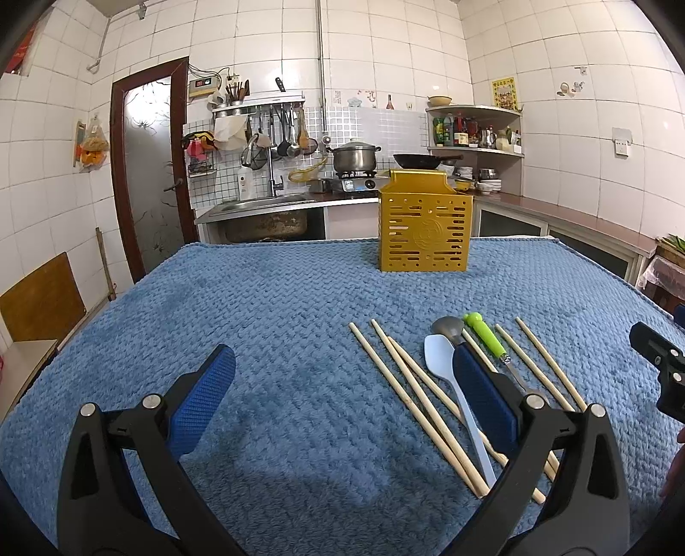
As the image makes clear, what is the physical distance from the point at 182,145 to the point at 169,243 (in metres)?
0.710

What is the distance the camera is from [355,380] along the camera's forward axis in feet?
0.723

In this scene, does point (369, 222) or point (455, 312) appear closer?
point (455, 312)

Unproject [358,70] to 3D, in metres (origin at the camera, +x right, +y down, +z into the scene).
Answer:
(0.120, -1.445, 1.479)

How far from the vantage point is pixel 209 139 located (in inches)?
50.31

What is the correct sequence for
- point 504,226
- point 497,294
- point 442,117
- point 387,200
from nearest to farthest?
point 497,294, point 387,200, point 504,226, point 442,117

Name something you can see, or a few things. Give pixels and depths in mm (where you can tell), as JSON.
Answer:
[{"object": "blue textured cloth", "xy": [257, 308], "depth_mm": 337}, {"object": "pale blue spoon", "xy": [440, 358], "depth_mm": 228}, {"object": "green-handled fork", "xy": [486, 336], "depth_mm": 246}, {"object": "wooden board", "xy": [39, 300]}, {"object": "grey metal spoon", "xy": [448, 327], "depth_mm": 267}, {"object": "yellow slotted utensil holder", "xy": [424, 227], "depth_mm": 401}]

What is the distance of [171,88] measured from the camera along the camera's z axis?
117.9 centimetres

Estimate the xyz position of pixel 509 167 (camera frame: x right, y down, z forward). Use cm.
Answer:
(128.7, -81.0, 161.9)

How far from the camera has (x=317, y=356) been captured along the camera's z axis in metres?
0.252

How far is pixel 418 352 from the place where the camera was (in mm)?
249

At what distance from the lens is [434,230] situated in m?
0.402

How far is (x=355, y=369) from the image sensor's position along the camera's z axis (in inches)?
9.13

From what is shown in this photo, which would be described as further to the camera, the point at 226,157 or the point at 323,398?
the point at 226,157

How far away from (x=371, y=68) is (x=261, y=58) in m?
0.786

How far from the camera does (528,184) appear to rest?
1492mm

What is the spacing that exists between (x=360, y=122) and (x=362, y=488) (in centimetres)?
192.3

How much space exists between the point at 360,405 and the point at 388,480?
0.071m
